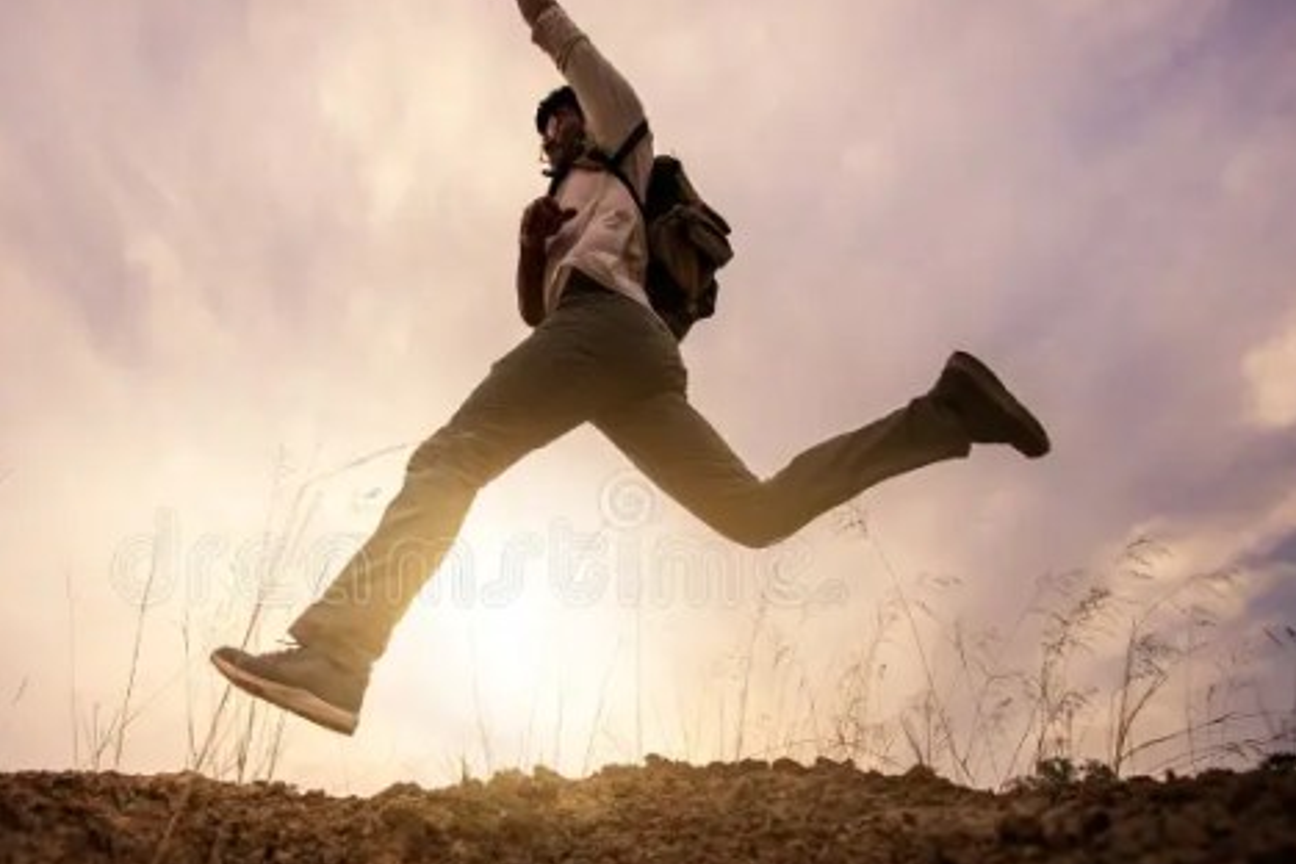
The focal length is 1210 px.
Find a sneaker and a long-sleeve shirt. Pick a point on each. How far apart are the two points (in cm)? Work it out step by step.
Sneaker: at (297, 682), depth ~ 197.2 cm
Long-sleeve shirt: at (594, 186), depth ~ 240.5 cm
Difference across the image ~ 107.0 cm
Depth difference = 240.5 - 197.2 = 43.3 cm
Straight-line distance = sqrt(difference across the image**2 + depth difference**2) = sqrt(107.0**2 + 43.3**2) = 115.4 cm
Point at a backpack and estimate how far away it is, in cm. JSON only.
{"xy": [674, 236], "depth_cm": 244.4}
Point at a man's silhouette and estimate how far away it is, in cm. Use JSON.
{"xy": [594, 389], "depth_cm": 220.5}
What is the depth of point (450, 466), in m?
2.136
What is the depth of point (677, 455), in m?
2.314
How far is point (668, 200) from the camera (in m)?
2.512
